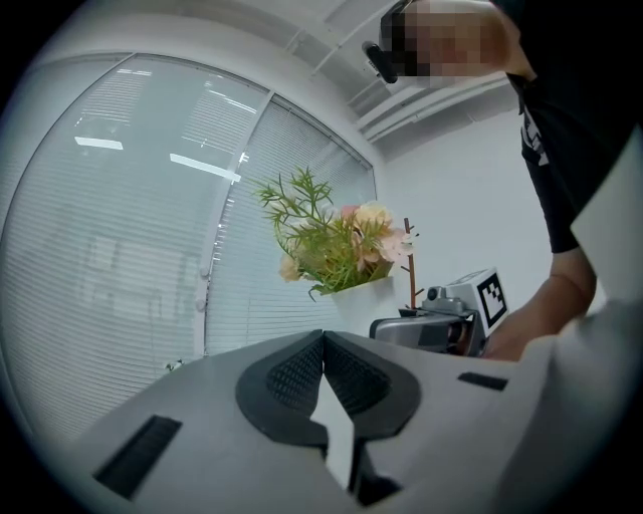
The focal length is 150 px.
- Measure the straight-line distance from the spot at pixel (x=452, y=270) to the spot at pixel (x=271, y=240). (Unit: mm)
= 1251
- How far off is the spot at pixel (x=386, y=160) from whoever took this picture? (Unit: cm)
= 155
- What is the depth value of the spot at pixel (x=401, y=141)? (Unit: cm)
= 143
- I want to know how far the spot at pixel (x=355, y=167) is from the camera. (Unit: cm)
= 118
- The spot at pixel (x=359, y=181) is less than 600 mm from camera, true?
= nope
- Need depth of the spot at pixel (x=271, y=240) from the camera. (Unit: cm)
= 64
